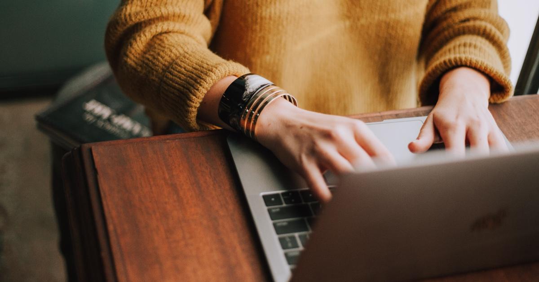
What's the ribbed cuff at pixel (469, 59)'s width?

Roughly 0.110m.

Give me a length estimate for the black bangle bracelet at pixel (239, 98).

Roughly 0.064m.

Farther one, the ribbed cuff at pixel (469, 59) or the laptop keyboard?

The ribbed cuff.

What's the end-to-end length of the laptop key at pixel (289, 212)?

Roughly 0.040m.

